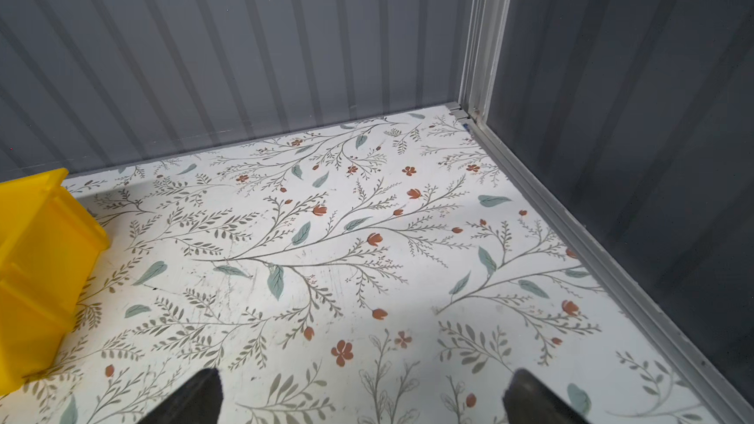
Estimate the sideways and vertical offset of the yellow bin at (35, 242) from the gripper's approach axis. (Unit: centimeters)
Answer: 25.9cm to the left, 3.3cm down.
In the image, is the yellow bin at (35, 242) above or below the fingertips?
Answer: Above.
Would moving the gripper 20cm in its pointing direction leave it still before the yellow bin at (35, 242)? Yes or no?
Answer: No.
